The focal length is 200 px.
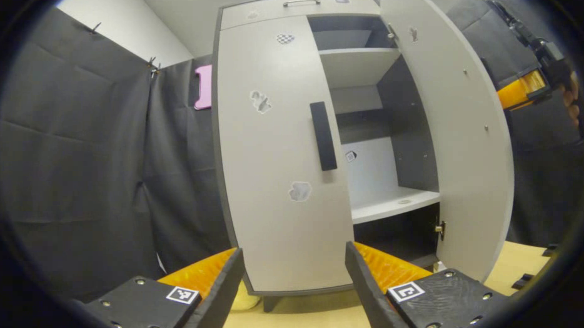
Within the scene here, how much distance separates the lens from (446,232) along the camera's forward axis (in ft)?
1.215

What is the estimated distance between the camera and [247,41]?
1.424 feet

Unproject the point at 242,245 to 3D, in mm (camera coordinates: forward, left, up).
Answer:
(406, 110, -210)

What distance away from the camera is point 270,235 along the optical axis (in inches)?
15.80

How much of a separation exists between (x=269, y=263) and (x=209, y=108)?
95.9 centimetres

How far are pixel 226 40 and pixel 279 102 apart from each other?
0.288m

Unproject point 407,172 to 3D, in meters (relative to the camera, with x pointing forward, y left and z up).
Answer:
(0.592, -0.386, -0.040)

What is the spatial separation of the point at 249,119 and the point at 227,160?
4.38 inches

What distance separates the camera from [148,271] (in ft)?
2.287

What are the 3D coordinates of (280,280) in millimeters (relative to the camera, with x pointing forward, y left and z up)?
(393, 26, -309)

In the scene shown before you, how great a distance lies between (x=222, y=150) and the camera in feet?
1.376

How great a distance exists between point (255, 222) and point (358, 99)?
2.048 ft

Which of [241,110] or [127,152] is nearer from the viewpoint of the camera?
[241,110]

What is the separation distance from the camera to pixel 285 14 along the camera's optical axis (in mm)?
434

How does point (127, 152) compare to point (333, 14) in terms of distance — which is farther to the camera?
point (127, 152)

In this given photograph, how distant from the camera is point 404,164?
0.603 meters

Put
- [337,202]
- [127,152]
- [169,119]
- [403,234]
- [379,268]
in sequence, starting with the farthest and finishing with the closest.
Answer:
[169,119] → [127,152] → [403,234] → [337,202] → [379,268]

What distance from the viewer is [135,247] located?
0.685 meters

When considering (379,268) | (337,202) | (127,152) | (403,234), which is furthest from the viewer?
(127,152)

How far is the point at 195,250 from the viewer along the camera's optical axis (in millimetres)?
932

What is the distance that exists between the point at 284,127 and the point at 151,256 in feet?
3.428

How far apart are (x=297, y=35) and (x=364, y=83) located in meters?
0.369

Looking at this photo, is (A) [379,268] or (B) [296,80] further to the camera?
(B) [296,80]
